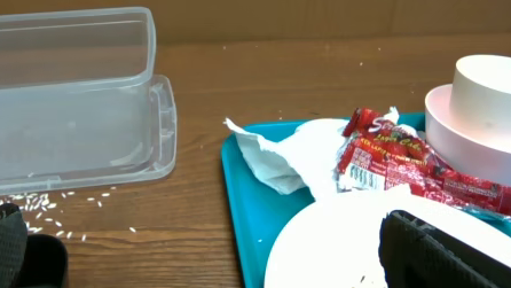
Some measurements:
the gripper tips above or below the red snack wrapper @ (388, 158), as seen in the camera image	below
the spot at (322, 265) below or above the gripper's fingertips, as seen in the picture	below
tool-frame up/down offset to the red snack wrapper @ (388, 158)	down: 10.4 cm
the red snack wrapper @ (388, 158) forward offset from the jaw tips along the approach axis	17.1 cm
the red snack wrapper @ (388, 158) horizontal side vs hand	right
